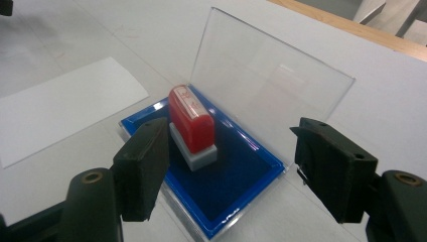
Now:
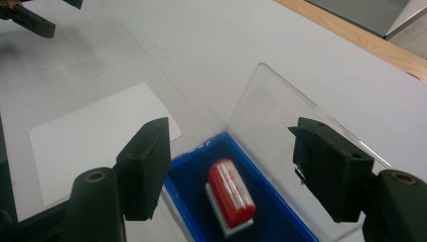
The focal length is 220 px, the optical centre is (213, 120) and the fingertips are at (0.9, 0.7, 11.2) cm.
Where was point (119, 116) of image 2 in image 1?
[85, 85]
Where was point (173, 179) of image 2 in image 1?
[135, 123]
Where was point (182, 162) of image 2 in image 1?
[147, 114]
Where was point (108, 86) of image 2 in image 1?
[73, 62]
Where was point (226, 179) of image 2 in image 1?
[182, 98]
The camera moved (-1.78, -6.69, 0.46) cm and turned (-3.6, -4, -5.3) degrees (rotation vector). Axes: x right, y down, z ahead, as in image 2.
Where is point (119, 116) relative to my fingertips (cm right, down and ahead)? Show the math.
Same point in image 1: (85, 85)
Lens distortion: small
Corrected for the turn = (85, 85) rotated by (3.6, 4, 5.3) degrees = (107, 61)
Disparity in y = 61 - 116 = -55 px
Pixels from centre = 61 - 120 = -59 px
Depth = (focal length * move down - pixels from centre * move ahead) / disparity = (220 * (-6.69) - (-59) * 0.46) / (-55) = (-1471.8 - (-27.14)) / (-55) = -1444.66 / (-55) = 26.3 cm
Right of the camera = (x - centre x) * depth / focal length = (119 - 213) * 26.3 / 220 = -11.2 cm
Down from the camera = (y - centre y) * depth / focal length = (116 - 120) * 26.3 / 220 = -0.5 cm
From the fingertips = (right, down, depth) - fingertips = (-11.2, -0.5, 26.3) - (0.9, 0.7, 11.2) = (-12.1, -1.2, 15.1) cm
Between the fingers? no
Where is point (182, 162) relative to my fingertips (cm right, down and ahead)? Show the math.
Same point in image 1: (147, 114)
Lens distortion: small
Corrected for the turn = (147, 114) rotated by (3.6, 4, 5.3) degrees = (165, 95)
Disparity in y = 95 - 162 = -67 px
Pixels from centre = 95 - 120 = -25 px
Depth = (focal length * move down - pixels from centre * move ahead) / disparity = (220 * (-6.69) - (-25) * 0.46) / (-67) = (-1471.8 - (-11.5)) / (-67) = -1460.3 / (-67) = 21.8 cm
Right of the camera = (x - centre x) * depth / focal length = (182 - 213) * 21.8 / 220 = -3.1 cm
Down from the camera = (y - centre y) * depth / focal length = (162 - 120) * 21.8 / 220 = 4.2 cm
From the fingertips = (right, down, depth) - fingertips = (-3.1, 4.2, 21.8) - (0.9, 0.7, 11.2) = (-4.0, 3.5, 10.6) cm
Between the fingers? no
